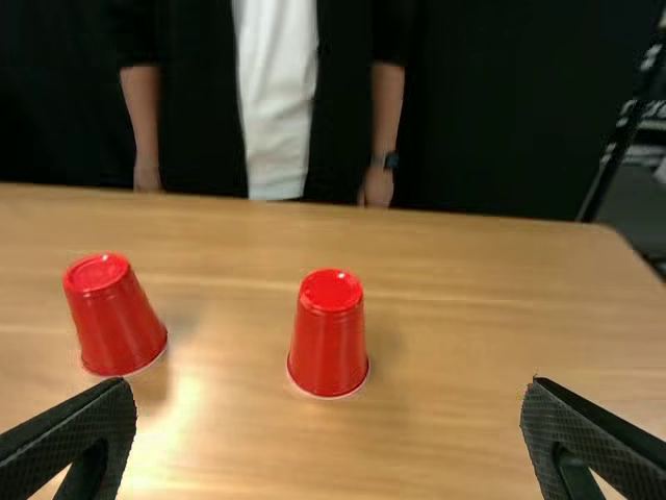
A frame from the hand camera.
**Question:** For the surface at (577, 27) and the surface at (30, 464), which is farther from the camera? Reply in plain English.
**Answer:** That's the surface at (577, 27).

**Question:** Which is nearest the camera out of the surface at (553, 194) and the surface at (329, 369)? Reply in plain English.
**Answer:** The surface at (329, 369) is nearer.

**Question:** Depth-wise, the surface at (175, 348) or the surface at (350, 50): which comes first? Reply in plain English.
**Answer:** The surface at (175, 348) is nearer the lens.

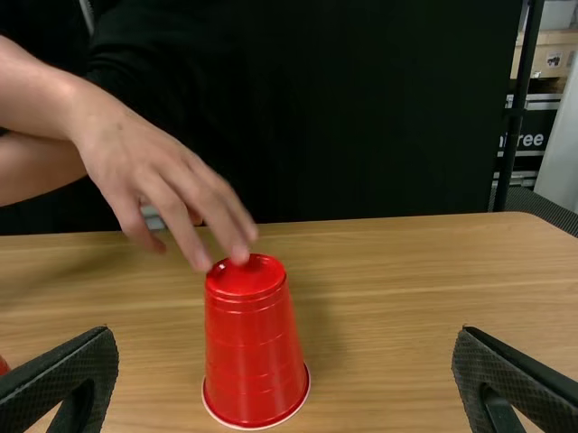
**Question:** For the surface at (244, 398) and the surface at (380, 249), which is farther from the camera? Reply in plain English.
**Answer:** That's the surface at (380, 249).

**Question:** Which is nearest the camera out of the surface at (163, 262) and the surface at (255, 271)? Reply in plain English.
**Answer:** The surface at (255, 271) is nearer.

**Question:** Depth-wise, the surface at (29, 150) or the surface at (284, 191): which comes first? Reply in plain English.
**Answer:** The surface at (29, 150) is nearer the lens.

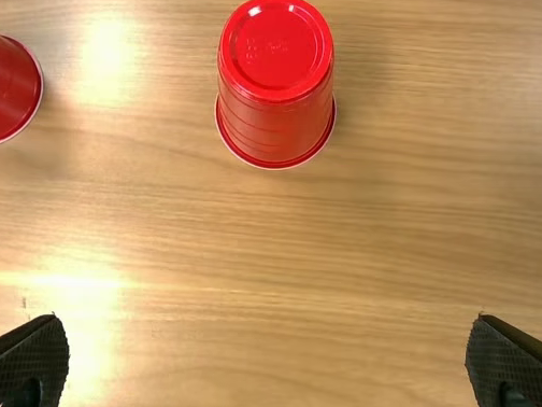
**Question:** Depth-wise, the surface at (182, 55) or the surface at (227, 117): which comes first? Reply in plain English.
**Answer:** The surface at (227, 117) is nearer the lens.

